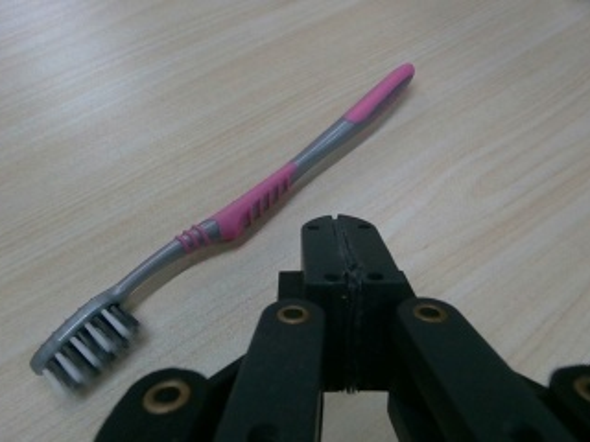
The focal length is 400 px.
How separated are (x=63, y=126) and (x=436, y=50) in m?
0.183

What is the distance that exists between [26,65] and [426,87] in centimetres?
20.3

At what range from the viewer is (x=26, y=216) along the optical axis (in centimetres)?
16.3

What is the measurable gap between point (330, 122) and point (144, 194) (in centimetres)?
8.5

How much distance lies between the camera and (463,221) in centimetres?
15.0

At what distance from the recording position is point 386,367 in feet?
0.255

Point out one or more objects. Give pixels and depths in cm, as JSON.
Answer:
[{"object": "toothbrush", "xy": [236, 214], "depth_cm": 14.7}]

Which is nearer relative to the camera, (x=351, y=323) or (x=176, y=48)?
(x=351, y=323)

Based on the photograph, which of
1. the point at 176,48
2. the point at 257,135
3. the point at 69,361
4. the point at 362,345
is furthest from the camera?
the point at 176,48

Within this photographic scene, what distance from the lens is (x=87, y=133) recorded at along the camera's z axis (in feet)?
0.602

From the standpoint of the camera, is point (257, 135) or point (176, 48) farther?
point (176, 48)

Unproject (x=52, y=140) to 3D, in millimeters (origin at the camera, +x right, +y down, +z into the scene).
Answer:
(-109, -36, 182)

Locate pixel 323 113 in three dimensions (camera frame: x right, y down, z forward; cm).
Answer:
(1.3, -4.9, 18.1)

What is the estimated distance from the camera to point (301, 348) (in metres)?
0.062

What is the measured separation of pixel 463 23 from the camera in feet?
0.681

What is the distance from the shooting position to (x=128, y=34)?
21.8cm

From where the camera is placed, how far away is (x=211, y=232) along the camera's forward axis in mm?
144

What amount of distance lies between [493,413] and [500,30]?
21.4 cm
